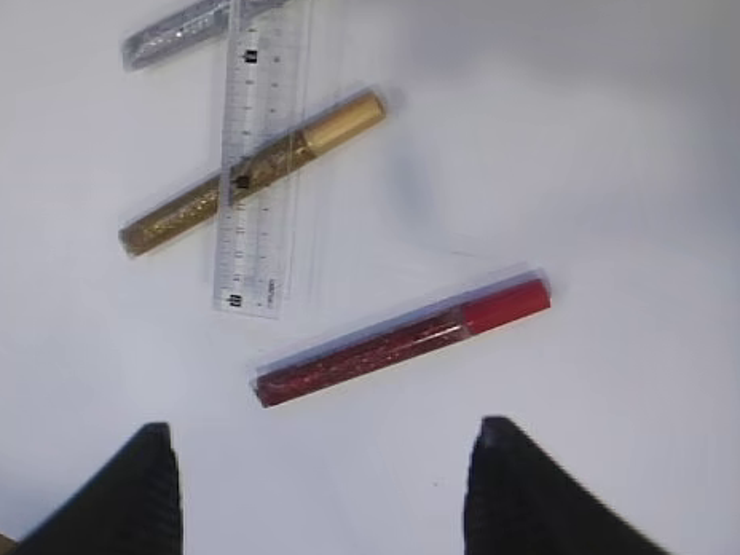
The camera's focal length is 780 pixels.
The surface at 378,155 from the gold pen at 251,171, distance? Roughly is fine. Tell me briefly.
Answer: roughly 5 centimeters
Less than 20 centimeters from the camera: is that where the red pen at 402,340 is? (Y/N)
Answer: N
What is the distance between the ruler at 262,134 and the red pen at 402,340, measured point to point? Roughly is fine. Tell me briefly.
Answer: It comes to 10 centimeters.
How far into the scene is the gold pen at 251,171, counting from the camera? Roughly is fine. Tell me briefly.
Answer: 32 centimeters from the camera.
Camera-to-ruler at 262,134 range? Roughly is fine. Tell me briefly.
Answer: Around 32 centimeters.
